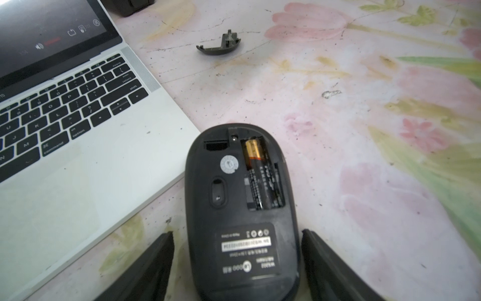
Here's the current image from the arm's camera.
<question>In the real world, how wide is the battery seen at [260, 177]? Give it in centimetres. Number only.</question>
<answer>1.3</answer>
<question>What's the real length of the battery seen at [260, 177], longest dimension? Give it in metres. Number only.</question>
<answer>0.039</answer>
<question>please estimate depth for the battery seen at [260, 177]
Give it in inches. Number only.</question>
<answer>3.7</answer>
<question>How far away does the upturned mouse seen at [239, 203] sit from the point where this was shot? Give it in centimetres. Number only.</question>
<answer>8.9</answer>
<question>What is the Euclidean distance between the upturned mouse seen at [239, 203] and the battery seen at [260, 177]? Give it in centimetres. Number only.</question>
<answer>1.8</answer>
